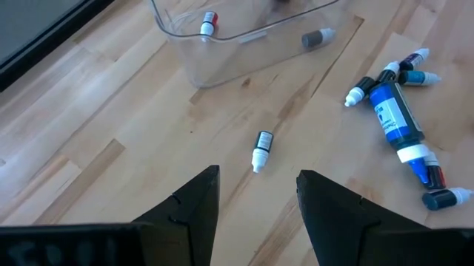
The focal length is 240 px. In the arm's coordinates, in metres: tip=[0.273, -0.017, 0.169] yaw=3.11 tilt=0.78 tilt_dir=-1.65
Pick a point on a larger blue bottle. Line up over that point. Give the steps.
Larger blue bottle: at (397, 117)
Spot straight below the gripper: (241, 216)
Gap right in the image ~ 0.175 m
Gap up in the image ~ 0.102 m
Image right, in the arm's axes = (cos(yaw), sin(yaw)) = (cos(3.11), sin(3.11)) = (-1.000, 0.032)
Image up, in the arm's axes = (-sin(yaw), cos(yaw)) = (-0.032, -1.000)
Move = gap right * image right + gap up * image up = 0.175 * (-1.000, 0.032) + 0.102 * (-0.032, -1.000) = (-0.178, -0.096) m
Target = tip + move = (0.273, -0.017) + (-0.178, -0.096) = (0.095, -0.113) m
Length of the move = sqrt((-0.178)**2 + (-0.096)**2) = 0.202 m
Already lined up (within 0.02 m)? 0.202 >= 0.02, so no
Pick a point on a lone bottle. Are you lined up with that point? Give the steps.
Lone bottle: at (261, 150)
Spot straight below the gripper: (241, 216)
Gap right in the image ~ 0.022 m
Gap up in the image ~ 0.071 m
Image right, in the arm's axes = (cos(yaw), sin(yaw)) = (cos(3.11), sin(3.11)) = (-1.000, 0.032)
Image up, in the arm's axes = (-sin(yaw), cos(yaw)) = (-0.032, -1.000)
Move = gap right * image right + gap up * image up = 0.022 * (-1.000, 0.032) + 0.071 * (-0.032, -1.000) = (-0.024, -0.070) m
Target = tip + move = (0.273, -0.017) + (-0.024, -0.070) = (0.249, -0.087) m
Length of the move = sqrt((-0.024)**2 + (-0.070)**2) = 0.074 m
Lined up (within 0.02 m)? 0.074 >= 0.02, so no
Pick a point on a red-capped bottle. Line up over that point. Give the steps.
Red-capped bottle: at (209, 21)
Spot straight below the gripper: (241, 216)
Gap right in the image ~ -0.046 m
Gap up in the image ~ 0.266 m
Image right, in the arm's axes = (cos(yaw), sin(yaw)) = (cos(3.11), sin(3.11)) = (-1.000, 0.032)
Image up, in the arm's axes = (-sin(yaw), cos(yaw)) = (-0.032, -1.000)
Move = gap right * image right + gap up * image up = -0.046 * (-1.000, 0.032) + 0.266 * (-0.032, -1.000) = (0.037, -0.267) m
Target = tip + move = (0.273, -0.017) + (0.037, -0.267) = (0.310, -0.284) m
Length of the move = sqrt(0.037**2 + (-0.267)**2) = 0.270 m
Already lined up (within 0.02 m)? 0.270 >= 0.02, so no
